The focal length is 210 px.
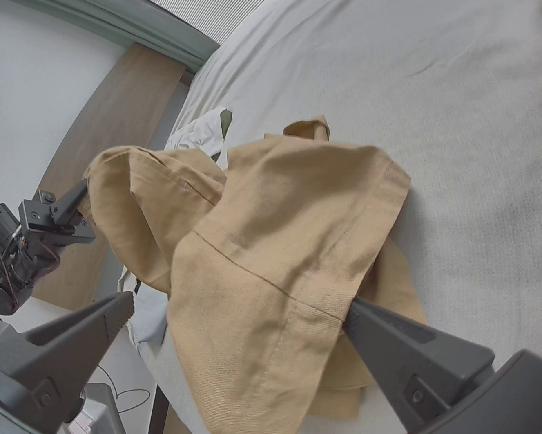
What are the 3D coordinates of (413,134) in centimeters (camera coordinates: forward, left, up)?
(16.2, -12.8, 6.6)

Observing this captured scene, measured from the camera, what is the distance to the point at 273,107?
341 millimetres

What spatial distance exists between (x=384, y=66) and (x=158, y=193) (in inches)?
10.77

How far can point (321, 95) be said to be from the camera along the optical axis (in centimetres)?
25.9

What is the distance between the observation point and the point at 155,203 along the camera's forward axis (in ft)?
0.515

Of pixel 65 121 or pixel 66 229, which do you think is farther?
pixel 65 121

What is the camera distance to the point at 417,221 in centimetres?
15.0

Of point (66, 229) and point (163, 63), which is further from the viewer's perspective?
point (163, 63)

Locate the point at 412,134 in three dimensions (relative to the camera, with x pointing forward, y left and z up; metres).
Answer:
(0.163, -0.128, 0.067)

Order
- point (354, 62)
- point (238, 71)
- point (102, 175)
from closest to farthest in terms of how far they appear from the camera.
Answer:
1. point (102, 175)
2. point (354, 62)
3. point (238, 71)

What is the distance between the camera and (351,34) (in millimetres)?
239

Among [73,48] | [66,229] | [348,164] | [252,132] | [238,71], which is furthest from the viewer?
[73,48]

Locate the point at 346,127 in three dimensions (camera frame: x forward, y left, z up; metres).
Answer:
(0.219, -0.087, 0.096)

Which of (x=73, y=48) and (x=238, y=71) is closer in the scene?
(x=238, y=71)

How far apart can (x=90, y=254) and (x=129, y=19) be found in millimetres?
1272

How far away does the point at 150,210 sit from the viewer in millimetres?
154

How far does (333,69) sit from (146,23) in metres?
1.253

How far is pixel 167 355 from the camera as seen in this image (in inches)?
13.07

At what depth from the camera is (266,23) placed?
0.514m

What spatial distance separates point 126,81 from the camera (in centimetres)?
83.9

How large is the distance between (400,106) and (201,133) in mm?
452

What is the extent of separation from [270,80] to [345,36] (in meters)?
0.175

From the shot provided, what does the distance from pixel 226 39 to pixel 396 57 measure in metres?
1.146
